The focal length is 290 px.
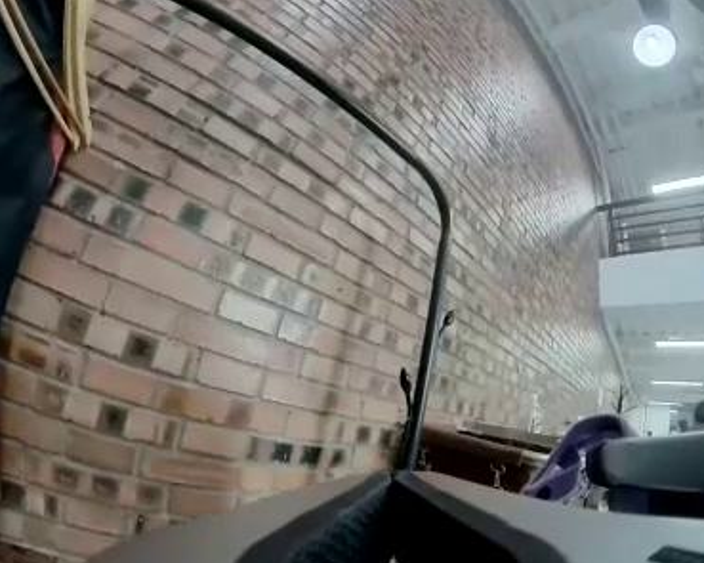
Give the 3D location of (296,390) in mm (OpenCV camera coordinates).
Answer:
(-119, 221, 568)

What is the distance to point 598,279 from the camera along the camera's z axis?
275.7 cm

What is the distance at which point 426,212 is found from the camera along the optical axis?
2.918 ft

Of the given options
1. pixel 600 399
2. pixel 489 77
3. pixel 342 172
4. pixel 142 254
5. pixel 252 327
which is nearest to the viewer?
pixel 142 254

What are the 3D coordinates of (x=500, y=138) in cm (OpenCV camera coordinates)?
(75.0, -78.2, 134.9)

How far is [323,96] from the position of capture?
718 mm

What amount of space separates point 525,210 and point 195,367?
1.637m

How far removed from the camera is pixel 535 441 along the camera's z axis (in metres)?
0.626

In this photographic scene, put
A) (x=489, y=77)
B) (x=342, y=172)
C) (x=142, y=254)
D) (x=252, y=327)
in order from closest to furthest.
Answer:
(x=142, y=254) → (x=252, y=327) → (x=342, y=172) → (x=489, y=77)

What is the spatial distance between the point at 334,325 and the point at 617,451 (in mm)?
578

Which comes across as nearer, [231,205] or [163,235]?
[163,235]

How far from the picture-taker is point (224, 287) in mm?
526

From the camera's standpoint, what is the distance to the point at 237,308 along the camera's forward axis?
53.3 centimetres

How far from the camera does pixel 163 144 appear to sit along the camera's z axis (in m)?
0.493

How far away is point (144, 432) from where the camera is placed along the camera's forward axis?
1.314 ft

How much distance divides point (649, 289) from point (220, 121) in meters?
4.075

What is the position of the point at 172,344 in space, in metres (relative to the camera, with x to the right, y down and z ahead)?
(-0.311, 0.098, 0.459)

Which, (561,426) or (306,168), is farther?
(561,426)

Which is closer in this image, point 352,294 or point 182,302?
point 182,302

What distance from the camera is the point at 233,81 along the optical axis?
0.584 meters

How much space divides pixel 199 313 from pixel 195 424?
196 mm

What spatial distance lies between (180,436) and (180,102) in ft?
2.057

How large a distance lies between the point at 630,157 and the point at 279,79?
592.6 centimetres
